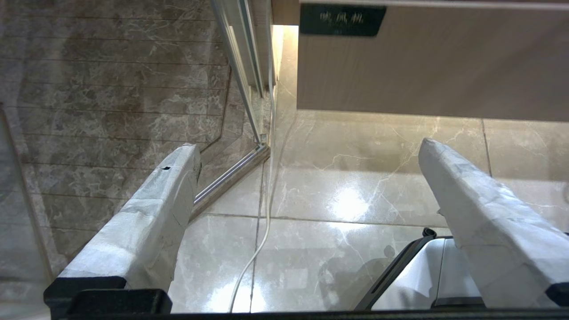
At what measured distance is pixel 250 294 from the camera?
0.581m

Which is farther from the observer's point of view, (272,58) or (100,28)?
(100,28)

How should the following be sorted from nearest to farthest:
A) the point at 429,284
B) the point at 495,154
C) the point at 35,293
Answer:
the point at 429,284 → the point at 35,293 → the point at 495,154

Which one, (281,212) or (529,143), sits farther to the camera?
(529,143)

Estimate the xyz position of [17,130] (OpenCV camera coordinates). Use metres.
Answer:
(-0.618, -0.074, 0.671)

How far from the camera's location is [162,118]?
68.7 cm

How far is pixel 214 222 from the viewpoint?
62.7cm

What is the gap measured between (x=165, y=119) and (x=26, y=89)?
0.357 metres

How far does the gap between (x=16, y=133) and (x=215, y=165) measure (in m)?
0.474

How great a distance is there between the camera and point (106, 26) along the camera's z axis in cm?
77.1

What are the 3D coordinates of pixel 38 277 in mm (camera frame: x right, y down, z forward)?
(-501, 237, 587)

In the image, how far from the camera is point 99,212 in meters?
0.613

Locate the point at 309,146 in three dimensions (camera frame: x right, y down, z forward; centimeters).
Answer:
(6.3, -3.8, 68.8)

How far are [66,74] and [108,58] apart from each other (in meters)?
0.105

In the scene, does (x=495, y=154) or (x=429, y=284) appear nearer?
(x=429, y=284)

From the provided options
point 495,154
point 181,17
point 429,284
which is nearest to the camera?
point 429,284

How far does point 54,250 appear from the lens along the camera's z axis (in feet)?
1.955

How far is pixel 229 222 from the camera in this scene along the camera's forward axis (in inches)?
24.67

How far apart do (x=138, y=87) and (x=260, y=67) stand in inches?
12.99

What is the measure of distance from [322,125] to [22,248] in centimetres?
70.6

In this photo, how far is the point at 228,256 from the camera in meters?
0.605

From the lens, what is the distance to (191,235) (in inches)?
24.23

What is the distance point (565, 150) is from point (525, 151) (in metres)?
0.103
